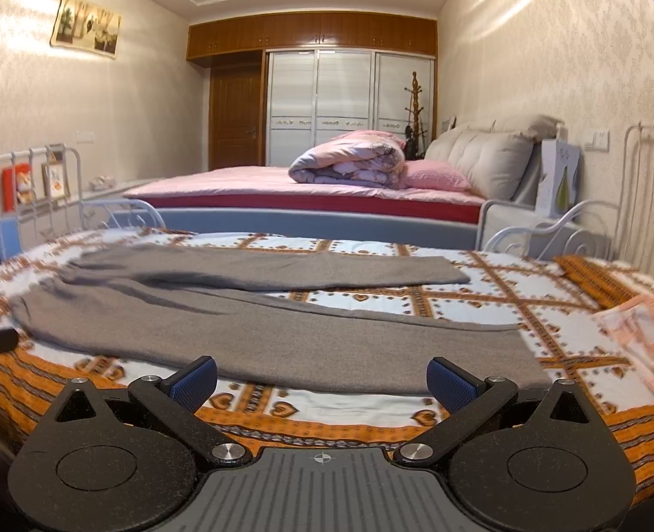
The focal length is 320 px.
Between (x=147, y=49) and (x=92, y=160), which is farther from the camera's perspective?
(x=147, y=49)

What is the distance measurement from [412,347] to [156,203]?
4.979ft

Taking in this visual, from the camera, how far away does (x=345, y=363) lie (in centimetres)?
34.2

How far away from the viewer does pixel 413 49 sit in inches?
128.31

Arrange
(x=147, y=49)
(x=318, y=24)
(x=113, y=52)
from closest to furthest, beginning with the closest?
(x=113, y=52) < (x=147, y=49) < (x=318, y=24)

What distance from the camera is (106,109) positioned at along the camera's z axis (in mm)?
2305

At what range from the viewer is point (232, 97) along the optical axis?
13.012 ft

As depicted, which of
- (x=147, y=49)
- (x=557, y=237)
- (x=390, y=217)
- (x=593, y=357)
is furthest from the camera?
(x=147, y=49)

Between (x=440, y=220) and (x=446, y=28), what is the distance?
303.5 centimetres

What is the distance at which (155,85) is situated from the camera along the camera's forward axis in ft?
9.723

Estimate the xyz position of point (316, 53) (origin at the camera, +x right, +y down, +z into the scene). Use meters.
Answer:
(-0.127, -2.713, 3.437)

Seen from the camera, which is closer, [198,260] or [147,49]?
[198,260]

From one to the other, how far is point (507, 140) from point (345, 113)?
2.801 meters

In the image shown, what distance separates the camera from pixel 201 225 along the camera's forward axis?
4.571 ft

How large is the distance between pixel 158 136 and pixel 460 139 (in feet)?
10.777

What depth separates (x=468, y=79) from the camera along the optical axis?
7.617 ft

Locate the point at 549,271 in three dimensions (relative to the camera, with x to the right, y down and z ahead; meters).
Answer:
(0.583, 0.007, 0.693)

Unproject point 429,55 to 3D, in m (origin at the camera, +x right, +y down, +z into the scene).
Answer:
(1.291, -2.675, 3.261)

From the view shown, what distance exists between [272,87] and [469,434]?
4.367 m

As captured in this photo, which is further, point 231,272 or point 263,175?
point 263,175

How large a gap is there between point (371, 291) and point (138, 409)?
484mm

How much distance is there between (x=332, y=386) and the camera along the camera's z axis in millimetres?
306

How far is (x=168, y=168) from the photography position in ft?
11.670
